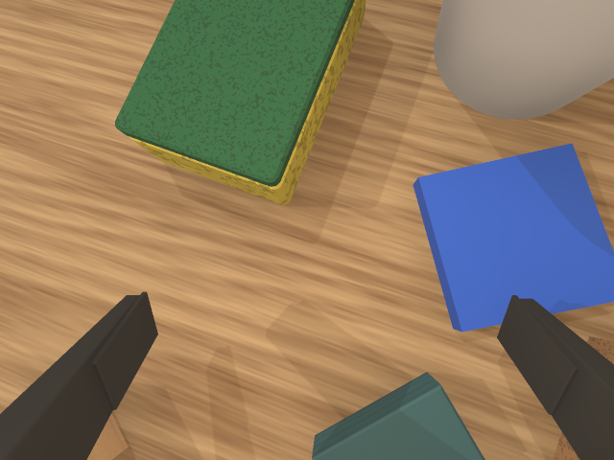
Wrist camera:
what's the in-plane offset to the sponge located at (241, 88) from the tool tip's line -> Left 2.7cm and up 5.5cm
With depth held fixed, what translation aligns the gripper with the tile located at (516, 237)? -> Right 6.4cm and up 1.1cm
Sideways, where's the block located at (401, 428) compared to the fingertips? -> Right 2.2cm
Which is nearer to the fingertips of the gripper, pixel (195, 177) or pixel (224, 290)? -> Pixel (224, 290)
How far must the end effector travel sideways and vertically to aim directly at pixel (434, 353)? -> Right 3.8cm and down 2.7cm
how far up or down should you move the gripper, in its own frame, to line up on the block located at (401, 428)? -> Down 3.2cm
